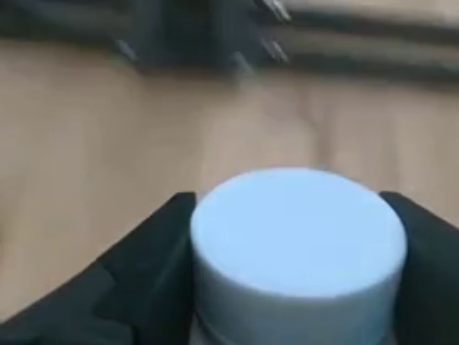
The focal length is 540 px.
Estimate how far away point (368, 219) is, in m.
0.09
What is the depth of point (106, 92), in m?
0.50
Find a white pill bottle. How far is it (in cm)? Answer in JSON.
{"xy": [297, 233], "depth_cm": 9.1}
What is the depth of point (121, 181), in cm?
44.9
